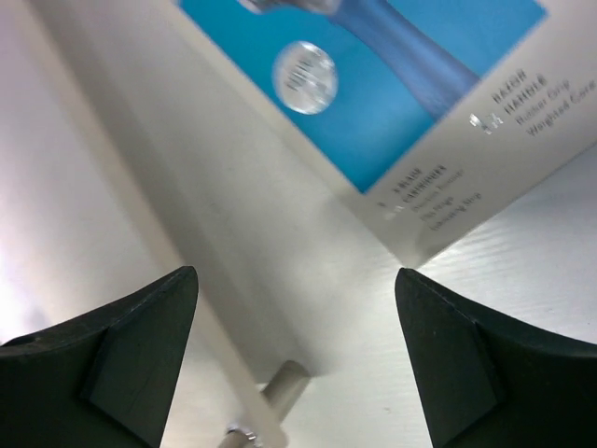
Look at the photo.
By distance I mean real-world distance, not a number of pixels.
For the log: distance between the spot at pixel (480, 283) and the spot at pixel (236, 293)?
Roughly 17.3 cm
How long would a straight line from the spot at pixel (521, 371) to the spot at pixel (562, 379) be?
Roughly 1.0 cm
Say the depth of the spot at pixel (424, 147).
Roughly 14.3 cm
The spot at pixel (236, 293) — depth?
Roughly 28.4 cm
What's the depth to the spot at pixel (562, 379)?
Roughly 5.3 cm
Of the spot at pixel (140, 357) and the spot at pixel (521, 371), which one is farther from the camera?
The spot at pixel (140, 357)
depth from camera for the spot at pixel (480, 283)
Roughly 18.6 cm
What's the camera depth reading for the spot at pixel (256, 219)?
Roughly 24.6 cm
